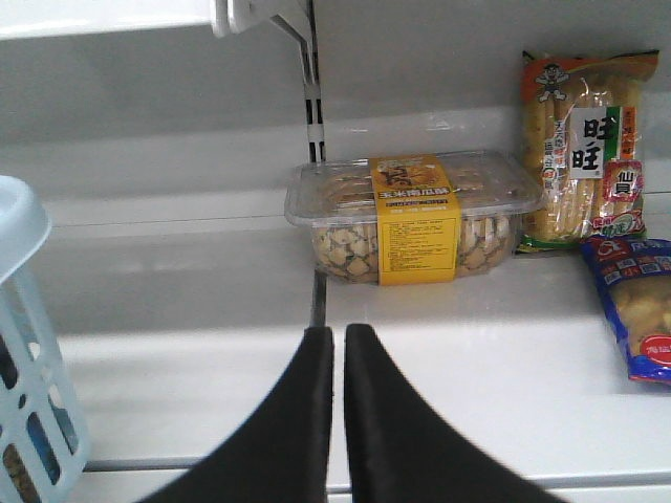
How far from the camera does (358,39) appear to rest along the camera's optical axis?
54.1cm

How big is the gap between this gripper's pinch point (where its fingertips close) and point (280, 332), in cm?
35.1

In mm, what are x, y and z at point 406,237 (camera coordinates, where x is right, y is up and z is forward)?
(64, -2, 465)

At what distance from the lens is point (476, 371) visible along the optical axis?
39.4cm

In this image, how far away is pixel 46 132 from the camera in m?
0.614

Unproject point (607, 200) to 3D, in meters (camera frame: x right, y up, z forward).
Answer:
(0.272, 0.035, 0.521)

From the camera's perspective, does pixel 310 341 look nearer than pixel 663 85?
Yes

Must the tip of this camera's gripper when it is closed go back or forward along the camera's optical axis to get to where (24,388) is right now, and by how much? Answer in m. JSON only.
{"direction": "forward", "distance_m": 0.126}

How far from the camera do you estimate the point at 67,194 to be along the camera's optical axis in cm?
64.6

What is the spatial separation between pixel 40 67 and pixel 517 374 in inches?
22.93

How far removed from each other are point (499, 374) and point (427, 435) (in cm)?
34.2

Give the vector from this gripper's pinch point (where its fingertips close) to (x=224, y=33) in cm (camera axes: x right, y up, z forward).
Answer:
(-4.3, 10.9, 8.2)

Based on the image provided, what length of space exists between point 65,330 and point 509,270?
0.432m

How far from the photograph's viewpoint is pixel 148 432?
37.0cm

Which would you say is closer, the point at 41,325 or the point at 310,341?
the point at 310,341

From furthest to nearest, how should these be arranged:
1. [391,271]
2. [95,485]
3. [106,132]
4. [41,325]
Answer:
[106,132] → [391,271] → [95,485] → [41,325]

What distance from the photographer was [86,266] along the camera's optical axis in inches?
23.82

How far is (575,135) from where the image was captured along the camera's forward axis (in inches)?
20.41

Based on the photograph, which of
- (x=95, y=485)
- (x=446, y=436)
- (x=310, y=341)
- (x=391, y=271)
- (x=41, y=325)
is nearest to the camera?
(x=446, y=436)

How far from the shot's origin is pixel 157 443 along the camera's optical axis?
0.360 meters

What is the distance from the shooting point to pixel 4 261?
19.3cm

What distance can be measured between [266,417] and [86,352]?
0.441 metres

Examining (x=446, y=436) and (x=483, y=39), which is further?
(x=483, y=39)

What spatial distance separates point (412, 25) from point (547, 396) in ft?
1.231

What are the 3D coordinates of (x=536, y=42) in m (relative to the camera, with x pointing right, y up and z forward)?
(0.206, 0.198, 0.534)

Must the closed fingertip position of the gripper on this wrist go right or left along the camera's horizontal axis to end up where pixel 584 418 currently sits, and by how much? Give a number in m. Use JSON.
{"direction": "right", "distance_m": 0.165}

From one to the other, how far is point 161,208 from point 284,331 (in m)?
0.275
